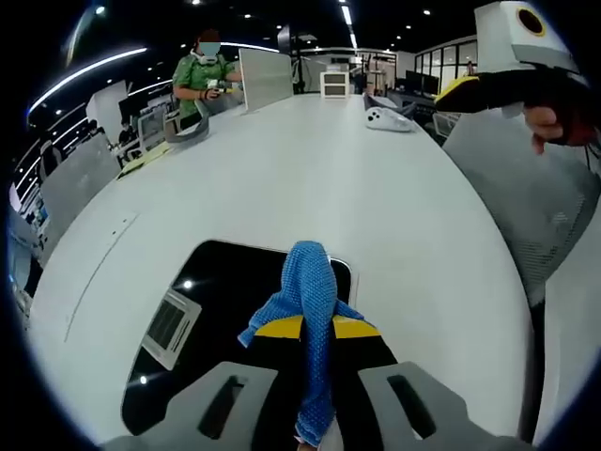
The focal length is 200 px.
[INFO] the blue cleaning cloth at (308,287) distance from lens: 4.6 inches.
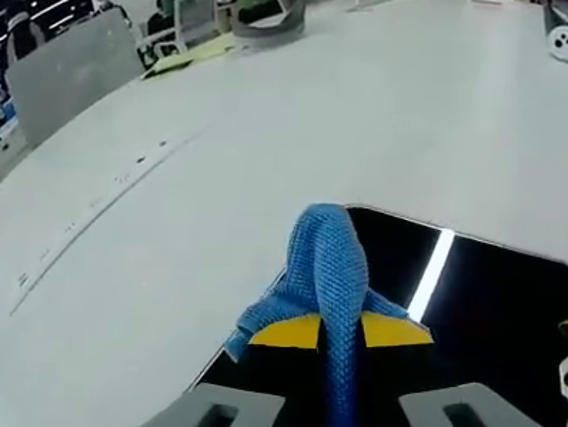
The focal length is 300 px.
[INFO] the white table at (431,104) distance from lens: 10.1 inches.
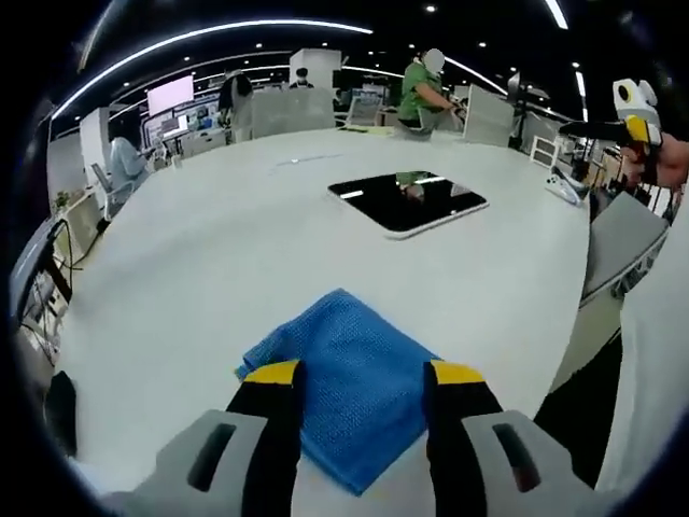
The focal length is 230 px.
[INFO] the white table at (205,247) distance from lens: 8.8 inches.
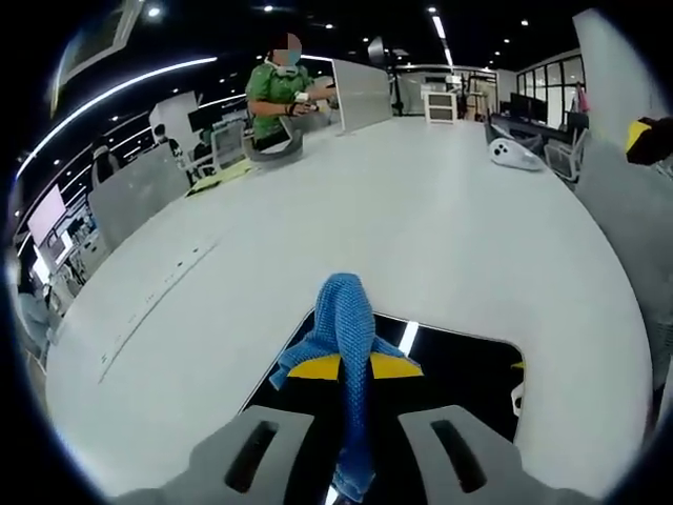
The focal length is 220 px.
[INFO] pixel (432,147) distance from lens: 20.5 inches.
